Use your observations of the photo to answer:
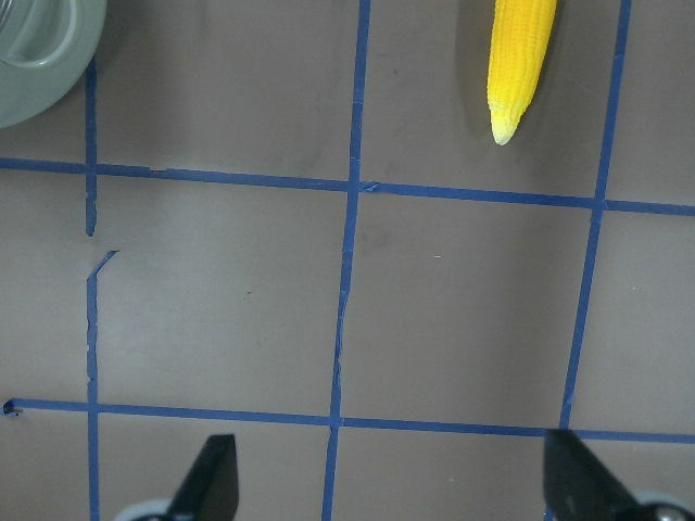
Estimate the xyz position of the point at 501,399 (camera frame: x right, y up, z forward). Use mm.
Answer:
(156, -141, 517)

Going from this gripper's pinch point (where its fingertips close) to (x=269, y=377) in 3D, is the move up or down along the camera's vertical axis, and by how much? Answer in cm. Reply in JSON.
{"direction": "down", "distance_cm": 5.8}

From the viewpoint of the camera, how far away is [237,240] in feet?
1.582

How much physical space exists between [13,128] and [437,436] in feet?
1.655

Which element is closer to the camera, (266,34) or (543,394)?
(266,34)

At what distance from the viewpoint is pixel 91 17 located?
16.05 inches

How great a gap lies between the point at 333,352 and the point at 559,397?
23.7 cm

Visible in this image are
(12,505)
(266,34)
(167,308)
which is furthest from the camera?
(12,505)

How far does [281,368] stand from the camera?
19.88 inches

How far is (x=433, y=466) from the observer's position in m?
0.528

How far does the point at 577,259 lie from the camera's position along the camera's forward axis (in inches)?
19.43

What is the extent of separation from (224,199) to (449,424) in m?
0.320

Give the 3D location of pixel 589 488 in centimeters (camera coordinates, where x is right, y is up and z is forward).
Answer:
(5.6, -5.3, 11.8)

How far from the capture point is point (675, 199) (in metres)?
0.485

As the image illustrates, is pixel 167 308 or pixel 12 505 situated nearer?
pixel 167 308

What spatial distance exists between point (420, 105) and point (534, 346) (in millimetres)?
263

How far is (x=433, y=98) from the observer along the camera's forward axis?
18.26 inches

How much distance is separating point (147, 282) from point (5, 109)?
0.185 meters

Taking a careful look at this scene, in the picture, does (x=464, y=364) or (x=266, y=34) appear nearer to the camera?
(x=266, y=34)

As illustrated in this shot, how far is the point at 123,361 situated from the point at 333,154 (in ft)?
0.956

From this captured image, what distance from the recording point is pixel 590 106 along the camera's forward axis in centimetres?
46.9

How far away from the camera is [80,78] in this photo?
45.4 centimetres

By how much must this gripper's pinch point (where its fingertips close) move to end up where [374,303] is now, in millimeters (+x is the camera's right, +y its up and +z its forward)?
(13, 17, 335)

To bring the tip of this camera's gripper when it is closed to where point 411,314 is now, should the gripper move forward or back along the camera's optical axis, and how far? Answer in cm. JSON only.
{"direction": "forward", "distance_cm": 33.8}

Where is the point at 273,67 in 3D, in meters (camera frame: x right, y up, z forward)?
(-0.069, 0.176, 0.456)

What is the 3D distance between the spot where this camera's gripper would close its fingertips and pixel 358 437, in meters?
0.380

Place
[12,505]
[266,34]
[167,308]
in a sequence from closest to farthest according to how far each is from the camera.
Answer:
[266,34] → [167,308] → [12,505]
